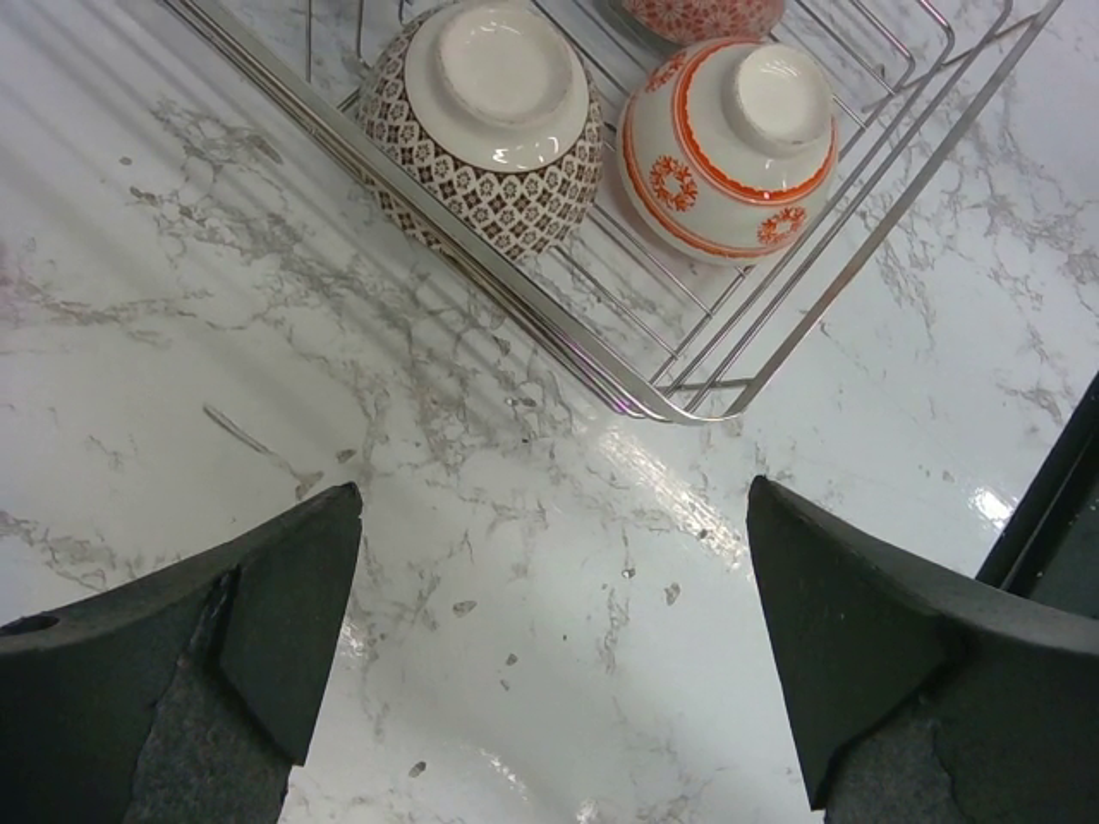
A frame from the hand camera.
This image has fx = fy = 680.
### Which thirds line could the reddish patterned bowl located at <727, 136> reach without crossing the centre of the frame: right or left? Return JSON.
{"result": "right"}

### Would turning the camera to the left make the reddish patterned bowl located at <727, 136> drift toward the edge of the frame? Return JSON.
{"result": "yes"}

